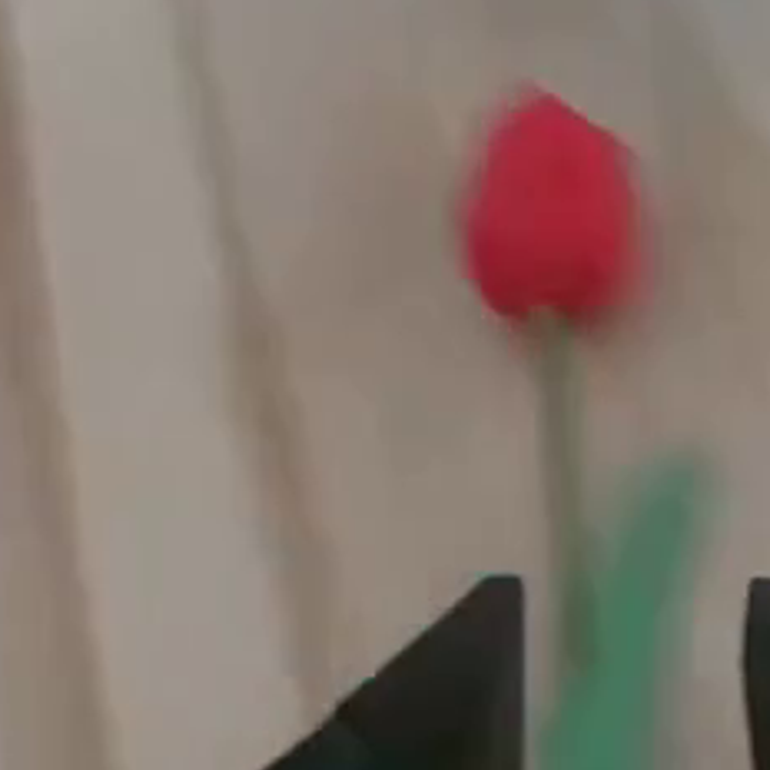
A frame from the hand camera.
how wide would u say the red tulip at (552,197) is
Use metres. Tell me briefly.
The real-world width of the red tulip at (552,197) is close to 0.032 metres.
